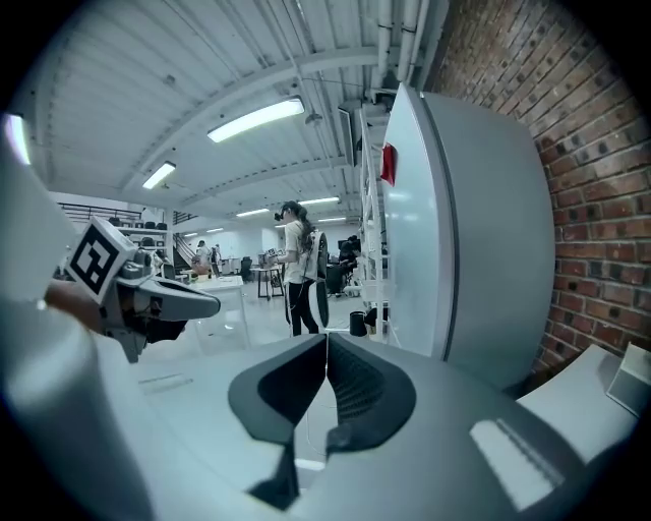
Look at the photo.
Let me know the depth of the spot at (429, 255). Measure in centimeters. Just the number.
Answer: 32.0
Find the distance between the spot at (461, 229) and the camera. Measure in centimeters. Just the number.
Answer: 27.3
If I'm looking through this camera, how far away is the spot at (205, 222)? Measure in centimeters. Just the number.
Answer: 351.1
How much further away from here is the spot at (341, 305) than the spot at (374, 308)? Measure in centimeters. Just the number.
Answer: 175.3
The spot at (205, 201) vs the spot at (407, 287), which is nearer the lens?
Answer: spot at (407, 287)
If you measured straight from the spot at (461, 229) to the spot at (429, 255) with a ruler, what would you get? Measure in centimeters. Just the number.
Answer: 9.3
